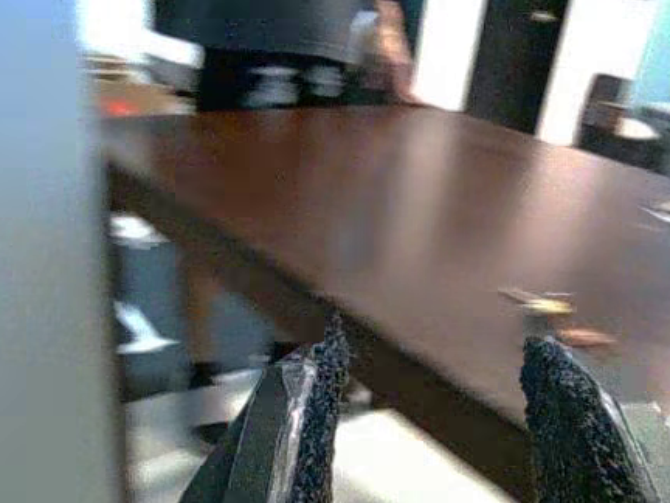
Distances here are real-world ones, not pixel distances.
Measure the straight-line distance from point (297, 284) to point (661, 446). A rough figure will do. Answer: Roughly 0.38 m.
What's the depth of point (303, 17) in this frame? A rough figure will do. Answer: Roughly 1.02 m.
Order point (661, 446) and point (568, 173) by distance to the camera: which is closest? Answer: Point (661, 446).
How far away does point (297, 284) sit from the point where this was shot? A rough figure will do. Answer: Roughly 0.45 m.
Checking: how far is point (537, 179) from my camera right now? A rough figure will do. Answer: Roughly 0.86 m.
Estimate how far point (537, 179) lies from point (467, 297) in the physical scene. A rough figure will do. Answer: Roughly 0.46 m.
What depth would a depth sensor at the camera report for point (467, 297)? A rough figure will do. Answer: Roughly 0.45 m.
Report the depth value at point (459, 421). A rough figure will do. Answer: Roughly 0.36 m.
